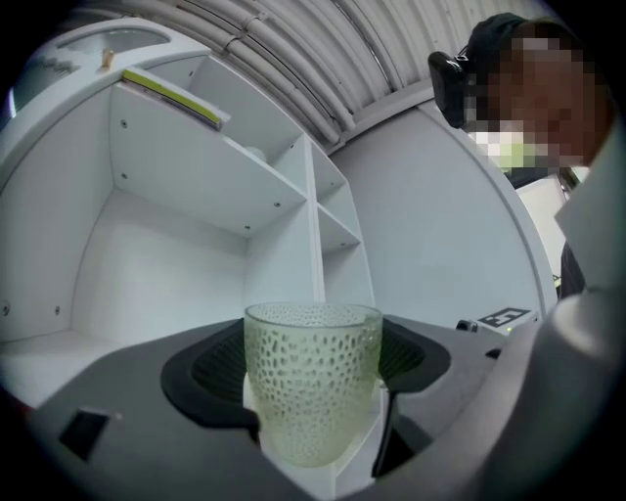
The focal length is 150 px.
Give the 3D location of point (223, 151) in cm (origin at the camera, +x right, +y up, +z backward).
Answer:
(-13.4, 14.7, -17.7)

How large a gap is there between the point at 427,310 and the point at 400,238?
410 millimetres

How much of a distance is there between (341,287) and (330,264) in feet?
0.325

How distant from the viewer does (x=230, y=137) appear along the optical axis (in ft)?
1.281

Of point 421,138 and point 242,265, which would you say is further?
point 421,138

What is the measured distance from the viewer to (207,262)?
0.320 metres

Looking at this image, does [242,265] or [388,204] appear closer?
[242,265]

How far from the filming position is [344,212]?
23.33 inches

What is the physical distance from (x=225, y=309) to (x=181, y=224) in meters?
0.235

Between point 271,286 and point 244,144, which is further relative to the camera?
point 244,144

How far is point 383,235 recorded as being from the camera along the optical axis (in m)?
0.829

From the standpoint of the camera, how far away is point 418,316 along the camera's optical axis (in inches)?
23.75

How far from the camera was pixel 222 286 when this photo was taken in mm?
334

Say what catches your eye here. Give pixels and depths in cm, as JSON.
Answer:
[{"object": "pale green textured cup", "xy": [311, 383], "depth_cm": 4.8}]

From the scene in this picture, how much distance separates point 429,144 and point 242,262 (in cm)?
134.5

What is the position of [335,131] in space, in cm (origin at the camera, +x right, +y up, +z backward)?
(17.2, 92.2, -96.9)

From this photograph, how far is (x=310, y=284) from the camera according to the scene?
0.232 m

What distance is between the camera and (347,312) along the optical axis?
9.2cm
